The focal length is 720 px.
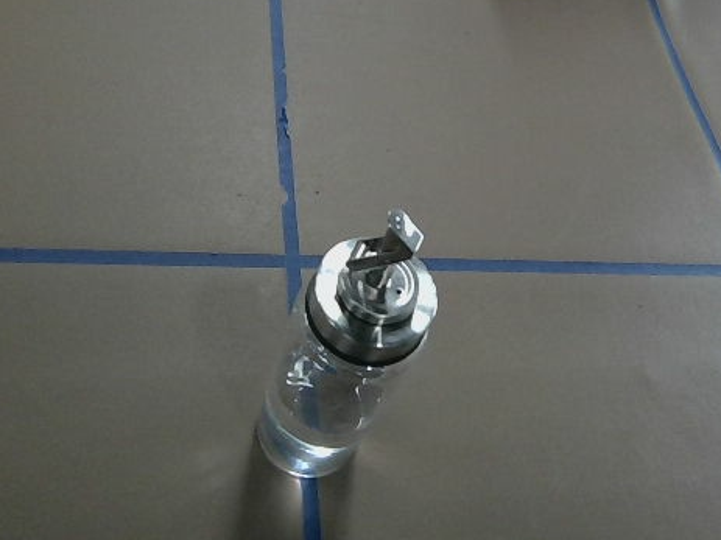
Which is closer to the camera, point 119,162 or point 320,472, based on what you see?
point 320,472

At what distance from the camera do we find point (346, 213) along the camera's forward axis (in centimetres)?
51.0

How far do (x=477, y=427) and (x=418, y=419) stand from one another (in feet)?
0.128

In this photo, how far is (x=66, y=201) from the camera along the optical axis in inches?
18.14

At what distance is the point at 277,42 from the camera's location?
57.7 centimetres

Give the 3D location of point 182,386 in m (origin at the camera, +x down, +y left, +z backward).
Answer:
(0.067, 0.102, -0.420)

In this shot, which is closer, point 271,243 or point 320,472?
point 320,472

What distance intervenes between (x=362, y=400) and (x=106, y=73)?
1.083 ft

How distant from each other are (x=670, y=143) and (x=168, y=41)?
440mm

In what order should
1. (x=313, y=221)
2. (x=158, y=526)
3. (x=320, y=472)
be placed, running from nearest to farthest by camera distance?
(x=158, y=526), (x=320, y=472), (x=313, y=221)

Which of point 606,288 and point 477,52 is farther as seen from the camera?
point 477,52

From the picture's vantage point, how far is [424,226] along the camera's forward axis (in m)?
0.522

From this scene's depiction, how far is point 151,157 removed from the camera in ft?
1.619

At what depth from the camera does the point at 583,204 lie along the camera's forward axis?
0.573 m

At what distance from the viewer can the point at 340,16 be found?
612 millimetres

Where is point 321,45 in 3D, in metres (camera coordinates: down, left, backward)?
(-0.184, 0.032, -0.588)

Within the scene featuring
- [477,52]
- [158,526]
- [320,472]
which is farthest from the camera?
[477,52]

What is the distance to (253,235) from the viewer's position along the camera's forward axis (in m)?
0.482

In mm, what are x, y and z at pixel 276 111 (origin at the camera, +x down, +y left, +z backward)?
(-120, 63, -542)

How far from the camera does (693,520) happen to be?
45.8cm

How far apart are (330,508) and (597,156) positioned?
0.375m

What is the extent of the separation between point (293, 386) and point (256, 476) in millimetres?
94

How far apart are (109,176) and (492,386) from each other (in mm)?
286
